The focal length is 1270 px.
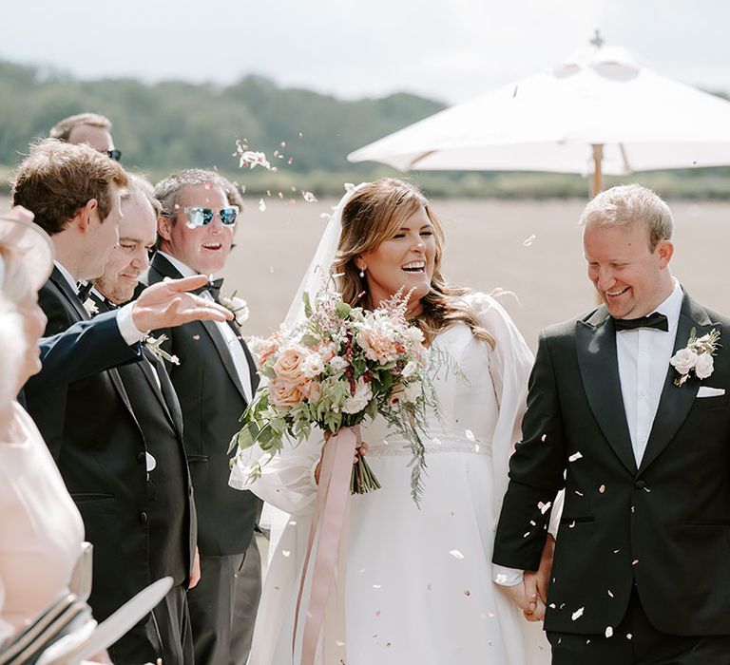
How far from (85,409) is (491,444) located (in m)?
1.69

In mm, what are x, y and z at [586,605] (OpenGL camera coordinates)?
(806, -993, -4609)

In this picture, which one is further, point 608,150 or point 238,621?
point 608,150

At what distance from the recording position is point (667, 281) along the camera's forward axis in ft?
15.4

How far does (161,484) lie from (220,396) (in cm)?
151

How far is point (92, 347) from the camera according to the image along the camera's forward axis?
407cm

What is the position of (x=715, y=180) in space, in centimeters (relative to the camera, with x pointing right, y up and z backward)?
(1365, 595, -4947)

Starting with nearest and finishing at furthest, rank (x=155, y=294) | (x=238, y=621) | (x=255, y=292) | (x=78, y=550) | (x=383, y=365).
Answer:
(x=78, y=550) < (x=155, y=294) < (x=383, y=365) < (x=238, y=621) < (x=255, y=292)

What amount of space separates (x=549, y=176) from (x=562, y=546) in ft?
151

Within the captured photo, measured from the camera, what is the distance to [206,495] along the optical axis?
6012 mm

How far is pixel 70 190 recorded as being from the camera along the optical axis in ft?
14.5

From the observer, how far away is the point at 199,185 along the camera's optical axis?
6.69 m

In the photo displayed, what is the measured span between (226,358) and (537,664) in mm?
2160

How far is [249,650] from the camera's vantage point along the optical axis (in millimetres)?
6488

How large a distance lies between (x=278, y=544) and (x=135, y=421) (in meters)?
1.21

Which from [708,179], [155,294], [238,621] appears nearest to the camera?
[155,294]

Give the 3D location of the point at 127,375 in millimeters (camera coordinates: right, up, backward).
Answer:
(-866, -158, -4637)

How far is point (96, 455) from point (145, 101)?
2447 inches

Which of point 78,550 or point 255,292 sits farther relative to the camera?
point 255,292

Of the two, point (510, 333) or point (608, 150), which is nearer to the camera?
point (510, 333)

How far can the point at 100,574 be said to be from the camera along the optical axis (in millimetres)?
4414

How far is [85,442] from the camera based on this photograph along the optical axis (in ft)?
14.5

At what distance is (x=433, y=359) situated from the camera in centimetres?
515
